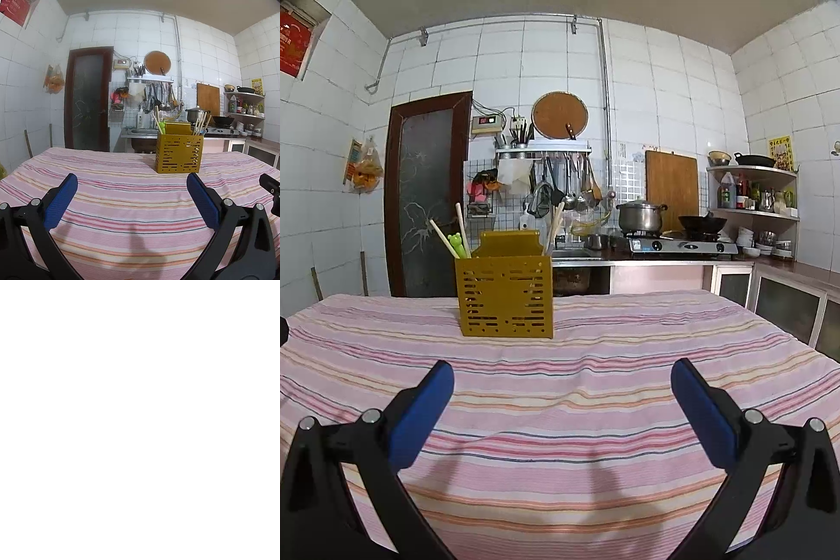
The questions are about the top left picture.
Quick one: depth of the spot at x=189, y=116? 1.44 m
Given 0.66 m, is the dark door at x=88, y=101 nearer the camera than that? no
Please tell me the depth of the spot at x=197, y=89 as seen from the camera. 1.70 m
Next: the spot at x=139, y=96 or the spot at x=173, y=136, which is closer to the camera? the spot at x=173, y=136
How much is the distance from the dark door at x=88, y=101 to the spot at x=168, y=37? 1.54 m
